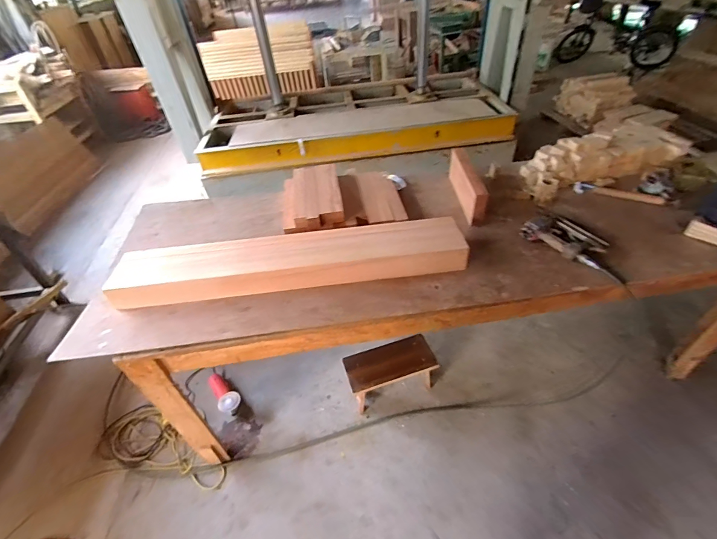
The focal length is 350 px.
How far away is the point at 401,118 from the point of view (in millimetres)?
2287

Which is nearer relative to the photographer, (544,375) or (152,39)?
(544,375)

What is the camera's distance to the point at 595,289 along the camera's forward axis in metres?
1.006

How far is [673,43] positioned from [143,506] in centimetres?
342.7

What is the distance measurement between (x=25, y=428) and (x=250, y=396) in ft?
3.483

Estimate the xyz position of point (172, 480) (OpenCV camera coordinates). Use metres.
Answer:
(-0.739, 0.834, 1.385)

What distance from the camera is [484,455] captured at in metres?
1.339

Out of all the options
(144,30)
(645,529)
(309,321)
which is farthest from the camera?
(144,30)

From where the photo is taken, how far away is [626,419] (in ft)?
4.408

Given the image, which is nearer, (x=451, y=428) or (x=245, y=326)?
(x=245, y=326)

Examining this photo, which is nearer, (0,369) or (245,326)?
(245,326)

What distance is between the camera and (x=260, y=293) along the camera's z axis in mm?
1059

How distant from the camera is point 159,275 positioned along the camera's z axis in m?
1.086

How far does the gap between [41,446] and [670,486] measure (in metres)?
2.484

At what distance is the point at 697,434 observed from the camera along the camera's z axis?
1.296 metres

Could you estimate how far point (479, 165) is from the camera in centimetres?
223.3

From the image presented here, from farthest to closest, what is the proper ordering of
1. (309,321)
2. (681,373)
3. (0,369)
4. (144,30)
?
(144,30), (0,369), (681,373), (309,321)

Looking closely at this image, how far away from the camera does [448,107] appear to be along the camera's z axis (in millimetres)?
2167

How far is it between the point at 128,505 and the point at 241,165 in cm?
197.0

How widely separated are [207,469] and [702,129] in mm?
2851

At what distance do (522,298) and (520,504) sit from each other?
2.537ft

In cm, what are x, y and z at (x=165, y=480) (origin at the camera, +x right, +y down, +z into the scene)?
(-76.7, 83.6, 138.4)

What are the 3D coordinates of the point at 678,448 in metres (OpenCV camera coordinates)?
(1.108, 0.617, 1.208)
